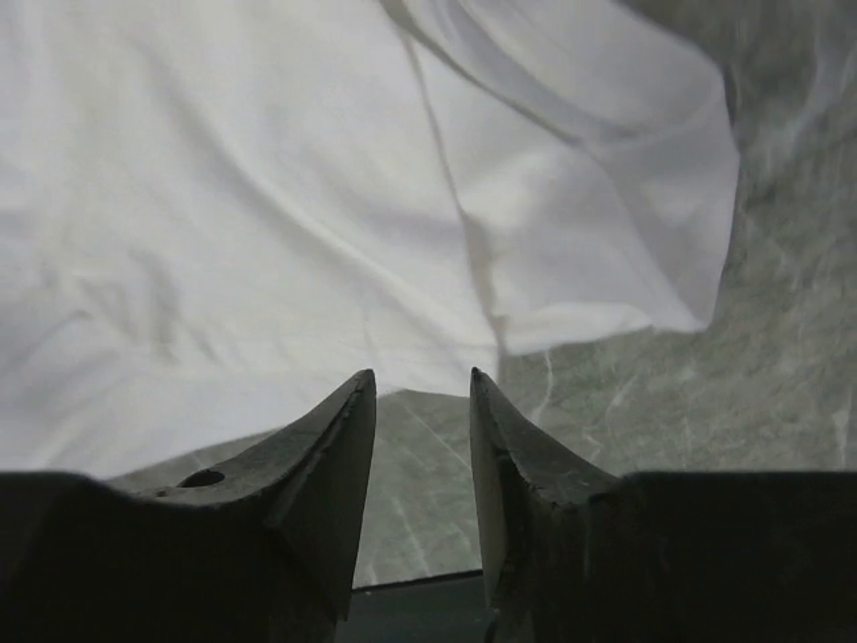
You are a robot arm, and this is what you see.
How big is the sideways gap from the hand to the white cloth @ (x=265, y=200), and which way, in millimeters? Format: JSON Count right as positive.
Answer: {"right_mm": -63}
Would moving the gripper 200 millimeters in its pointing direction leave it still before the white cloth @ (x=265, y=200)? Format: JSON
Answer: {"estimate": false}
